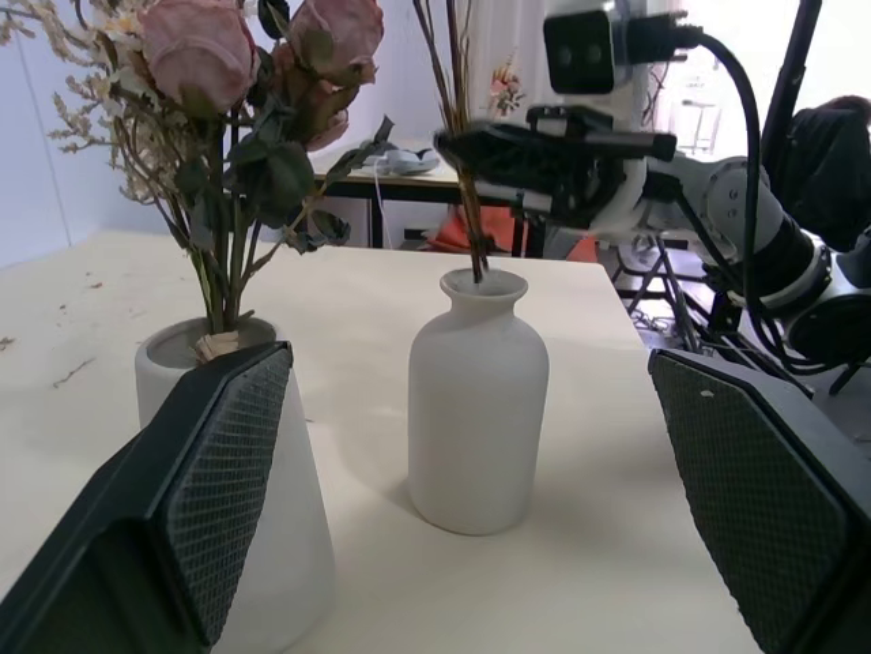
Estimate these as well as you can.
Let me know the length of the shorter vase at column 479, row 367. Tell me briefly. Around 5.3in, longest side.
Which of the shorter vase at column 479, row 367 or the green leaf at column 331, row 225 is the shorter distance from the camera? Answer in a sentence. The nearer one is the green leaf.
Next, the distance between the green leaf at column 331, row 225 and the shorter vase at column 479, row 367. Tell me briefly. Around 3.7in.
Estimate the shorter vase at column 479, row 367's real width, not how big it looks in the image. Tell me briefly. 2.7in or so.
